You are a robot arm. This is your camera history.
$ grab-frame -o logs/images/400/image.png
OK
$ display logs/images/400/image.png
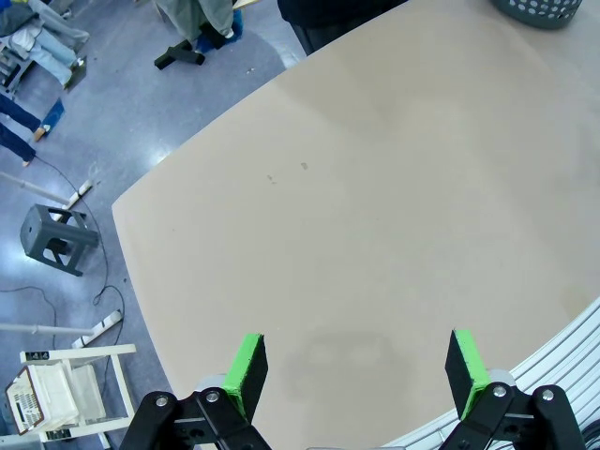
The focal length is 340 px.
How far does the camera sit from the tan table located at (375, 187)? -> 45.3cm from the camera.
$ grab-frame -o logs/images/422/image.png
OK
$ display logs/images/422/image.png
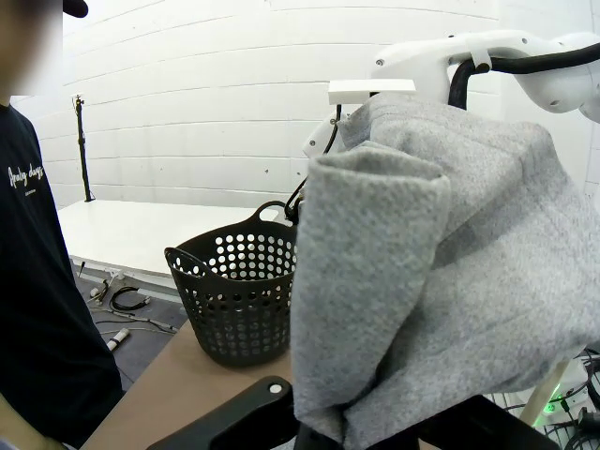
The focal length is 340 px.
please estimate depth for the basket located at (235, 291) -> It's roughly 48.7cm from the lens.
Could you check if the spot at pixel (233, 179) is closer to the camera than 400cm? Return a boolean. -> True
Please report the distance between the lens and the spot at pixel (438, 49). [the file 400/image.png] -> About 47.1cm from the camera.
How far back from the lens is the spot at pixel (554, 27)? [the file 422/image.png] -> Looks like 116.9cm.
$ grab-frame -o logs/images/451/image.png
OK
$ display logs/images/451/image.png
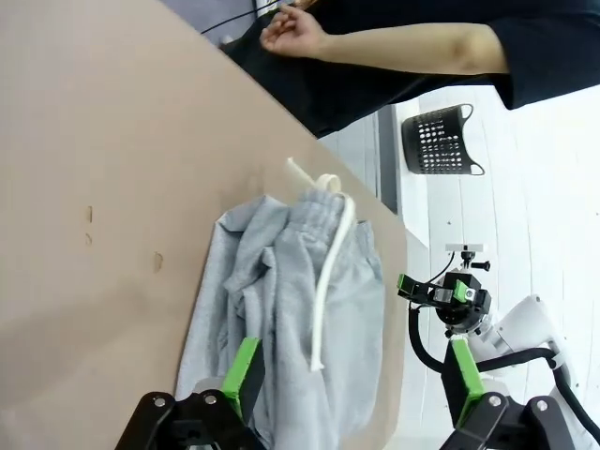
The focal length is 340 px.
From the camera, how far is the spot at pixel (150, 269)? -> Around 19.7cm.
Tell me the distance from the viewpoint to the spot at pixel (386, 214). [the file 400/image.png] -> Depth: 44.0cm.
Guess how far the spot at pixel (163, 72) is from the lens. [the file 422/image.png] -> It's about 172.2cm away.
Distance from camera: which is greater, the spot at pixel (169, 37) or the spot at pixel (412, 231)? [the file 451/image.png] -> The more distant is the spot at pixel (412, 231).
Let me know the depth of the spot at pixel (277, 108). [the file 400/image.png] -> It's roughly 53.5cm from the lens.
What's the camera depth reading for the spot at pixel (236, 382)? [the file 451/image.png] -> Depth: 9.7cm.
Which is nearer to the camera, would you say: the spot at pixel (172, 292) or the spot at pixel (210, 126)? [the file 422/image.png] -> It's the spot at pixel (210, 126).
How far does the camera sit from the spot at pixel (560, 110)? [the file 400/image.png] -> 38.7cm from the camera.
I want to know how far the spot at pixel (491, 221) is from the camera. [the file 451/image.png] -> Looks like 165.2cm.
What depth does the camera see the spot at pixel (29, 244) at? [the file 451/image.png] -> It's roughly 12.9cm from the lens.
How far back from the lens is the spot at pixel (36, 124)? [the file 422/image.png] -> Its depth is about 200.6cm.
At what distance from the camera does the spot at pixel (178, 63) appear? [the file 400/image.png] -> The camera is 193.9cm from the spot at pixel (178, 63).
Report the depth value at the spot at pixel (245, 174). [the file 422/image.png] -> Roughly 179.3cm from the viewpoint.
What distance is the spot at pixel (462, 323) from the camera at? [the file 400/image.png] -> Looks like 37.7cm.
